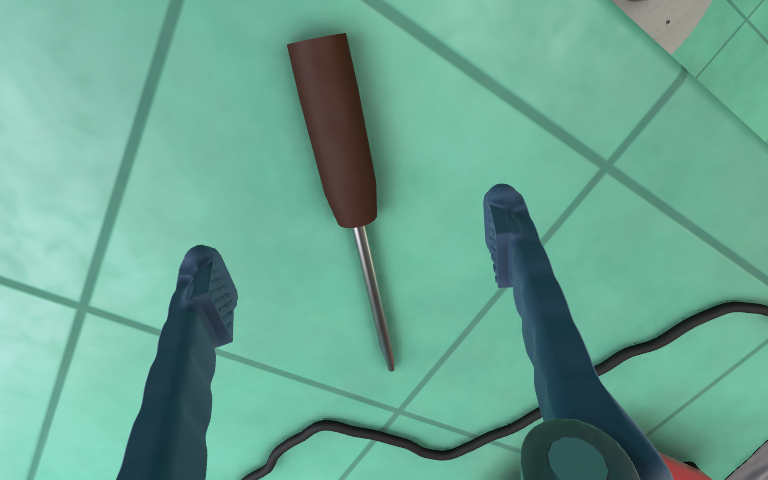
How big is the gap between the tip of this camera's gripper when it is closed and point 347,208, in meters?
0.083

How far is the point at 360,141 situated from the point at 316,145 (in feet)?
0.093

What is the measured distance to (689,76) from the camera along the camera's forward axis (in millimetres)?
258

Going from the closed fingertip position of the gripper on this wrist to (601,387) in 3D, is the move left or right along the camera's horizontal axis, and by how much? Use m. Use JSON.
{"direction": "right", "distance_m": 0.058}

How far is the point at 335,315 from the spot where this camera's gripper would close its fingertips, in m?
0.163

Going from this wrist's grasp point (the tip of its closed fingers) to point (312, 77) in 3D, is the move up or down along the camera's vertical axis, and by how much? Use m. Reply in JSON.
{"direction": "up", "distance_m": 0.096}

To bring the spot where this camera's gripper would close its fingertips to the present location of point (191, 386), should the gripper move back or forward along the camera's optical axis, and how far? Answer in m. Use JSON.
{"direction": "back", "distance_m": 0.070}

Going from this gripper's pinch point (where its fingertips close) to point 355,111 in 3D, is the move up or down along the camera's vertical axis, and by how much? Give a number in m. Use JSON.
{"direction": "up", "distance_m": 0.082}

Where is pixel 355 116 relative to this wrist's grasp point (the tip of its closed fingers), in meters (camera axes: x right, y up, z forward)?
(-0.005, 0.079, 0.055)

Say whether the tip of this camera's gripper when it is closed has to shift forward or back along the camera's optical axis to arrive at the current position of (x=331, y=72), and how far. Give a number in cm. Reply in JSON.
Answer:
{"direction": "forward", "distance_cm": 3.8}

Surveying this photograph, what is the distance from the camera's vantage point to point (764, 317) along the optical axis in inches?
14.65

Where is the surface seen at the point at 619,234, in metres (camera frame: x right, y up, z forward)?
(0.197, 0.005, 0.311)

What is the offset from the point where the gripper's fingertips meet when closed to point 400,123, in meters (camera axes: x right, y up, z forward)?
(0.024, 0.081, 0.077)

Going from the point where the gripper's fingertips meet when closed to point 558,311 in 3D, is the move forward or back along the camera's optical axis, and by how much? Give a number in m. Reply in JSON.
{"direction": "back", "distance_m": 0.077}

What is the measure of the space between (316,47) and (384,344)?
23.8cm

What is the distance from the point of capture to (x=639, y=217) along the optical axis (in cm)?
30.5

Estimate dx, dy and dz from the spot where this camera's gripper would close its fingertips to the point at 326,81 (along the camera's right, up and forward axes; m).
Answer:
(-0.020, 0.094, 0.039)

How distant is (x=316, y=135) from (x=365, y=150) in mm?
33

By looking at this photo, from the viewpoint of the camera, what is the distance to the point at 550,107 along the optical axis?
25.7cm

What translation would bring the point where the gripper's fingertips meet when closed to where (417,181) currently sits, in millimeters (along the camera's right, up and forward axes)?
(38, 45, 97)
